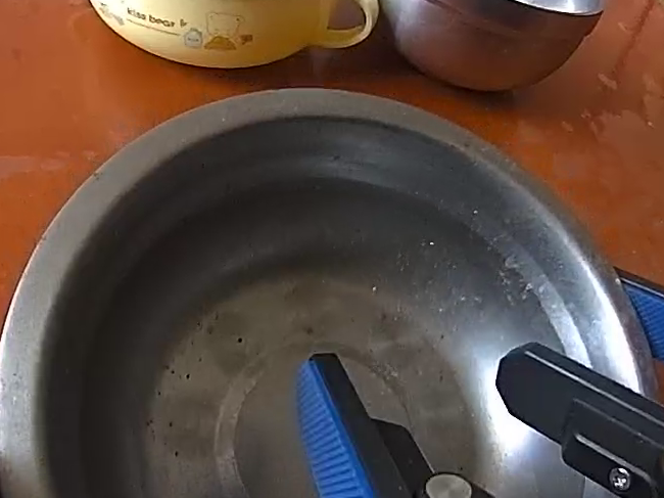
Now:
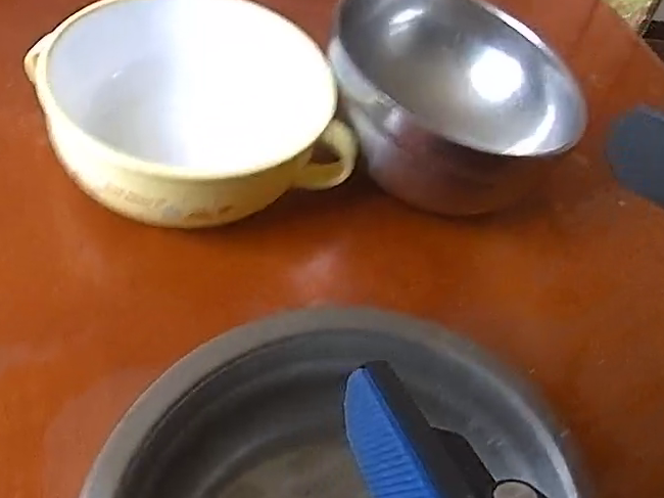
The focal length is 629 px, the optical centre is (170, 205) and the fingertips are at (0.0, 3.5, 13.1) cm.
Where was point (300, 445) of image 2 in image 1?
[303, 270]
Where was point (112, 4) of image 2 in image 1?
out of view
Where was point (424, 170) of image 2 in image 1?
[447, 24]
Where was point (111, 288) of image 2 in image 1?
[127, 114]
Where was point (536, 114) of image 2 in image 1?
out of view
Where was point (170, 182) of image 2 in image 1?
out of view
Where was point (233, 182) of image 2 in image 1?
[253, 2]
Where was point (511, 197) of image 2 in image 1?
[534, 64]
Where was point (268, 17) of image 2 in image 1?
out of view
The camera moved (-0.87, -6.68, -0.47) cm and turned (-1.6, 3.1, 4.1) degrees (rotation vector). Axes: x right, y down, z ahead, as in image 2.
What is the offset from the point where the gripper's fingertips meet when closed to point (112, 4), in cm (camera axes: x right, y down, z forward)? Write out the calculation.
Match in image 1: out of view, so can't triangulate
Depth ≈ 26.1 cm
Right of the camera ≈ -2.5 cm
Down from the camera ≈ -8.7 cm
From the fingertips = (right, down, depth) - fingertips = (-2.5, -8.7, 26.1) - (0.0, 3.5, 13.1) = (-2.5, -12.2, 13.0) cm
Would the fingertips close on that exact spot? no
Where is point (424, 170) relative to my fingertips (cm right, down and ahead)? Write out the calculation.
Match in image 1: (447, 24)
Lens distortion: too large to triangulate
Depth ≈ 22.1 cm
Right of the camera ≈ 9.5 cm
Down from the camera ≈ -1.3 cm
From the fingertips = (right, down, depth) - fingertips = (9.5, -1.3, 22.1) - (0.0, 3.5, 13.1) = (9.5, -4.8, 9.0) cm
Would the fingertips close on that exact spot? no
